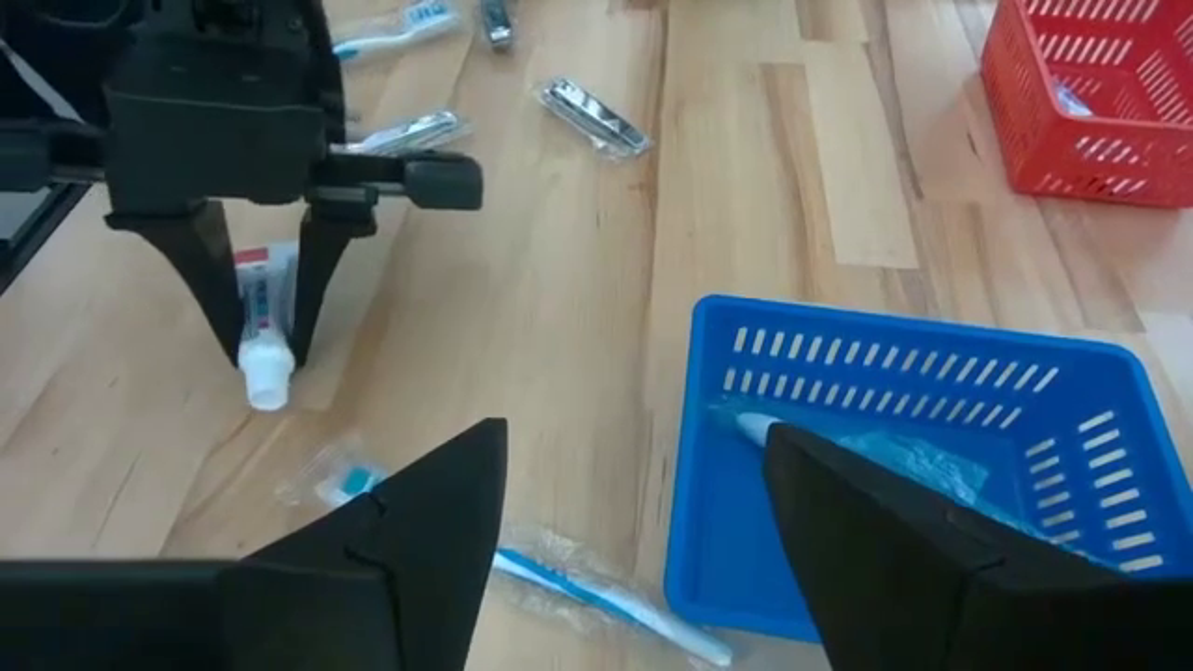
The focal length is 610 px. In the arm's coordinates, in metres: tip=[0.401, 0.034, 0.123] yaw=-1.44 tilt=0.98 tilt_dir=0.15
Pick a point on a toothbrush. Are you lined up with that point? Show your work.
Toothbrush: at (610, 599)
Spot straight below the gripper: (633, 601)
Offset right in the image ≈ -0.009 m
Offset up in the image ≈ 0.000 m
Image right, in the arm's axes = (cos(yaw), sin(yaw)) = (cos(-1.44), sin(-1.44)) = (0.130, -0.991)
Image up, in the arm's axes = (-sin(yaw), cos(yaw)) = (0.991, 0.130)
Move = offset right × image right + offset up × image up = -0.009 × (0.130, -0.991) + 0.000 × (0.991, 0.130) = (-0.001, 0.009) m
Goal = tip + move = (0.401, 0.034) + (-0.001, 0.009) = (0.400, 0.043) m
Distance to move = √((-0.001)² + 0.009²) = 0.009 m
Lined up (within 0.02 m)? 0.009 < 0.02, so yes
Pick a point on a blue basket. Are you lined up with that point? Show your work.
Blue basket: at (1033, 403)
Spot straight below the gripper: (633, 601)
Offset right in the image ≈ 0.156 m
Offset up in the image ≈ 0.065 m
Image right, in the arm's axes = (cos(yaw), sin(yaw)) = (cos(-1.44), sin(-1.44)) = (0.130, -0.991)
Image up, in the arm's axes = (-sin(yaw), cos(yaw)) = (0.991, 0.130)
Move = offset right × image right + offset up × image up = 0.156 × (0.130, -0.991) + 0.065 × (0.991, 0.130) = (0.085, -0.146) m
Goal = tip + move = (0.401, 0.034) + (0.085, -0.146) = (0.486, -0.112) m
Distance to move = √(0.085² + (-0.146)²) = 0.169 m
Lined up (within 0.02 m)? 0.169 ≥ 0.02, so no
